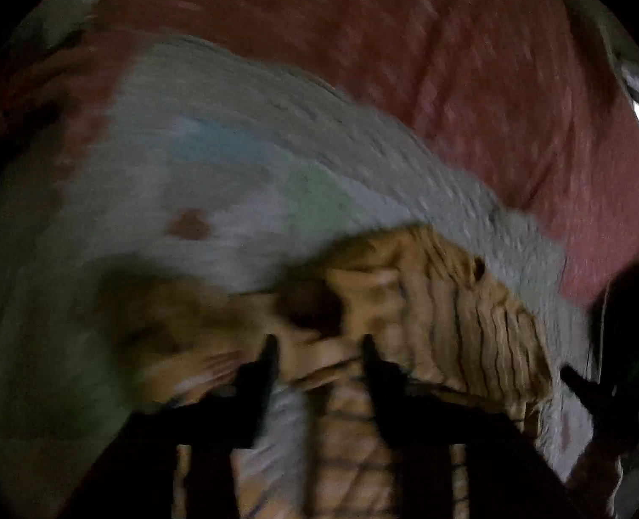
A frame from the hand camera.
Point to a pale grey textured cloth, then give the depth in inches.
Answer: column 220, row 128, 10.1 inches
Find the depth of point column 401, row 233. (in inches)
Answer: Roughly 11.7 inches.
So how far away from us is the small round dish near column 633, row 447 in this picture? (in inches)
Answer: I can't tell, because I don't see any small round dish.
